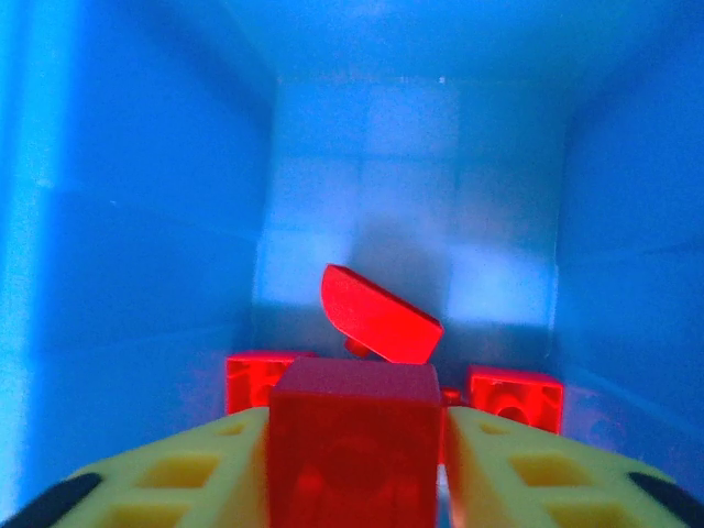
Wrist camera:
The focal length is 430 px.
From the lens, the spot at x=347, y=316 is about 0.156 m away.
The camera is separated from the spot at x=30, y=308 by 0.090 m.
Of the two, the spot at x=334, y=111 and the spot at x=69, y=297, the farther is the spot at x=334, y=111.
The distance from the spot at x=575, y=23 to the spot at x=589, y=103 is 0.029 m.
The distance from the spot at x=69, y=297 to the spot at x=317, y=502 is 0.072 m.
